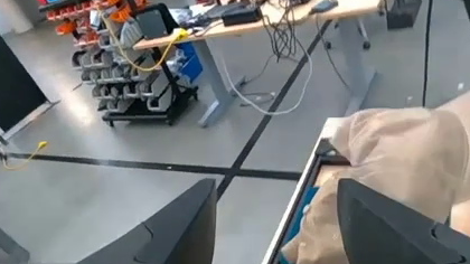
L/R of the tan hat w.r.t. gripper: Right.
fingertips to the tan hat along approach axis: 22.5 cm.
